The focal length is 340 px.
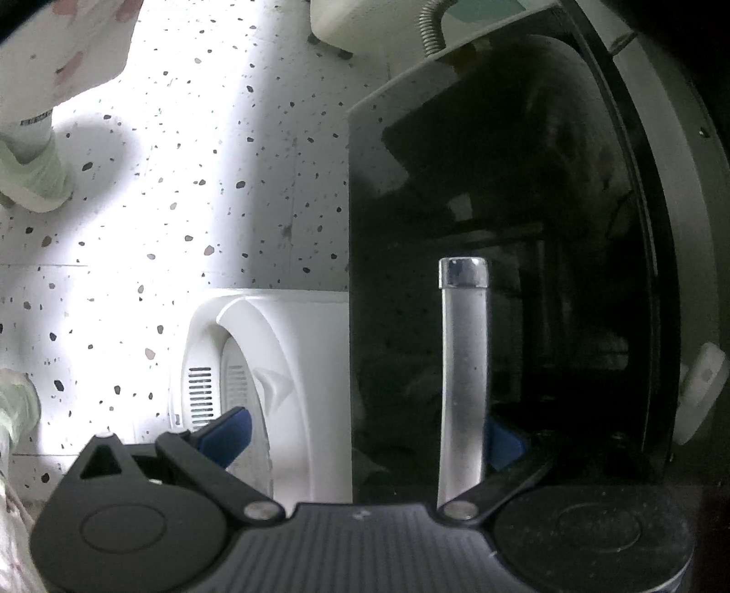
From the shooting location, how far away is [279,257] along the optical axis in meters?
0.422

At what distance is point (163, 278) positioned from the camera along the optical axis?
326mm

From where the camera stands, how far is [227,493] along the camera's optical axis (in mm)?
60

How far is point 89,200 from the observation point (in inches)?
10.29

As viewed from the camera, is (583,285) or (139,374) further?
(139,374)

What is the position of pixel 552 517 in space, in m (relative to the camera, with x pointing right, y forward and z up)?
(0.035, 0.050, -0.034)

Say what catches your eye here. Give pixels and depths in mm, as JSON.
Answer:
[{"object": "handle", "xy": [463, 378], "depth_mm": 114}]

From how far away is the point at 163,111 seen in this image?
12.01 inches

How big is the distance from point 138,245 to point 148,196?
60mm

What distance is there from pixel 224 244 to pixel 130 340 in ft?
0.518

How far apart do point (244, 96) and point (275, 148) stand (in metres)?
0.099

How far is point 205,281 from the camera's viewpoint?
0.359 m

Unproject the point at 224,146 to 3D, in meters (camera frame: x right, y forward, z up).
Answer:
(-0.180, 0.366, 0.242)

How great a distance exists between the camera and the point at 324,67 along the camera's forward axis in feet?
1.509

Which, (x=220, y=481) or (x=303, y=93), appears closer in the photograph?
(x=220, y=481)

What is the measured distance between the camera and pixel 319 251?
0.460m

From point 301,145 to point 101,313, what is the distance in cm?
35.3
